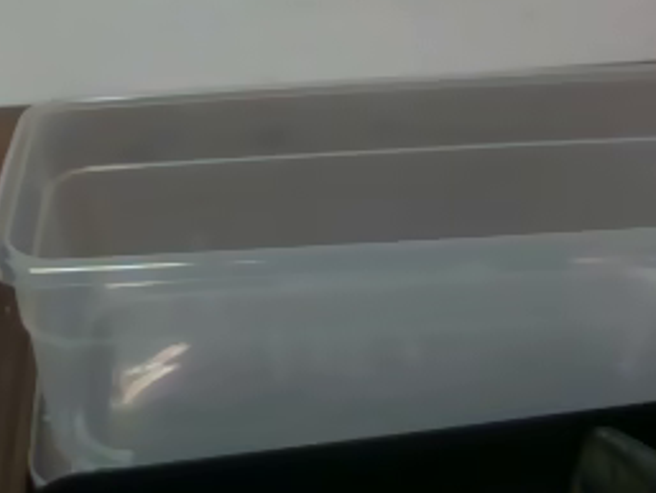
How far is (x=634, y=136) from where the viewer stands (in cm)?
38.7

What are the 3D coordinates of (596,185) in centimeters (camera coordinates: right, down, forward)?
(11.4, -2.8, 39.6)

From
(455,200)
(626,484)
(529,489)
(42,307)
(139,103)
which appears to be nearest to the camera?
(626,484)

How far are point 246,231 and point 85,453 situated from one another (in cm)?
12.4

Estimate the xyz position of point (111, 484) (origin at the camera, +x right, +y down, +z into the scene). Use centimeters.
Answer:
(-6.6, 7.2, 24.7)

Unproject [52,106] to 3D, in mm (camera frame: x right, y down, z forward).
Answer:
(-111, -57, 319)

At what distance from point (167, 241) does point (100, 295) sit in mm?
117

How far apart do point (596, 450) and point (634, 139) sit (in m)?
0.313

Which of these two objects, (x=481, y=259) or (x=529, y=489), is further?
(x=529, y=489)

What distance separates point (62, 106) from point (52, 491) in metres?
0.155

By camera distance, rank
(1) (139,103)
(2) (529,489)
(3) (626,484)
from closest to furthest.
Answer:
(3) (626,484) < (2) (529,489) < (1) (139,103)

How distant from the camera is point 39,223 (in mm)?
283

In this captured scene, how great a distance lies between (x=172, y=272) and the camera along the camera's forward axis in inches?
9.75

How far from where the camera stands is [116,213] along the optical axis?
0.351 meters

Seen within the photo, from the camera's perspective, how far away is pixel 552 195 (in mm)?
395

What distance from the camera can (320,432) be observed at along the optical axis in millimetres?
307

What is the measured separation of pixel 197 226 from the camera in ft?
1.200

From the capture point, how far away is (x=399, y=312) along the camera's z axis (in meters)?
0.275

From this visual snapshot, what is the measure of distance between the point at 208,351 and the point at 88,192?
107 millimetres

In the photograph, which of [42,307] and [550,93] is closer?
[42,307]

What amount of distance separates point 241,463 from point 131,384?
0.049 m

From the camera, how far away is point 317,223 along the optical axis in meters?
0.379

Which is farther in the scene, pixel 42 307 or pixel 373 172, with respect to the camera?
pixel 373 172
